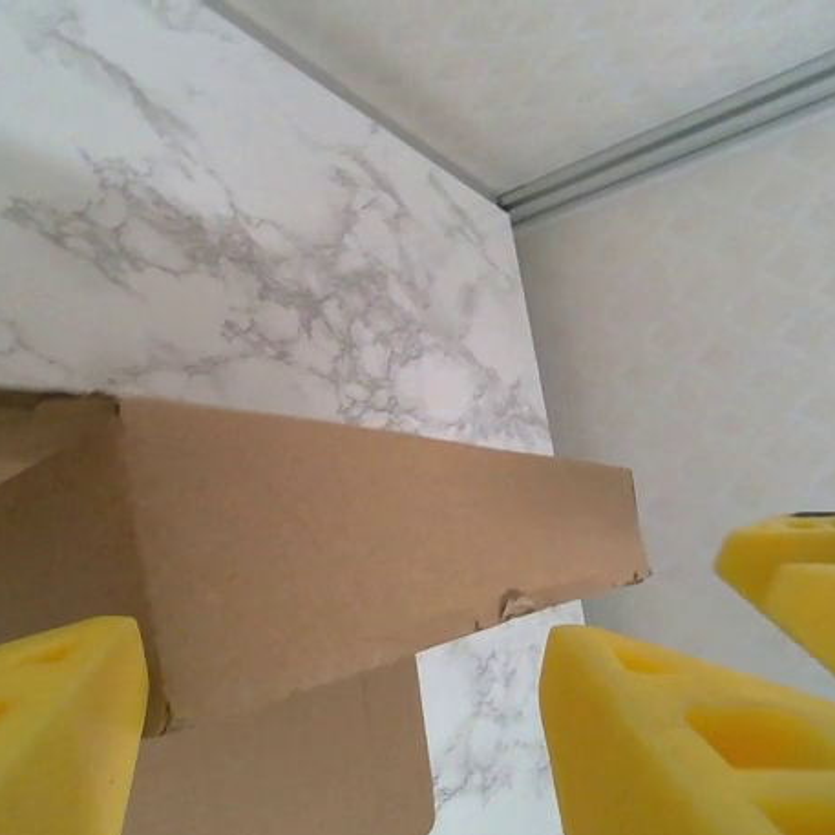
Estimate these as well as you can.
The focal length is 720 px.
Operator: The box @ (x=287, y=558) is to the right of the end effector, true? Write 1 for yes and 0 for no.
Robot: 0
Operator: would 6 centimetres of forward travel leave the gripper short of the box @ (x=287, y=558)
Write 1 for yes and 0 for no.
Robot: 0
